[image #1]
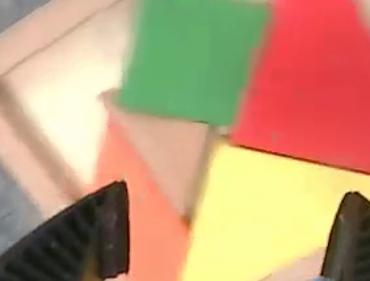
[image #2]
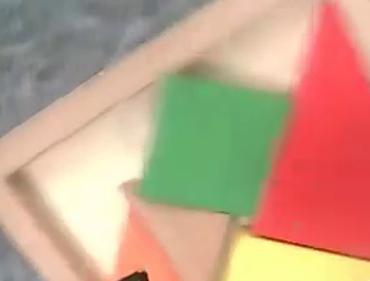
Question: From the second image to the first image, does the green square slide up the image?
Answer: yes

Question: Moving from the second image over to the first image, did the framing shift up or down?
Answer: down

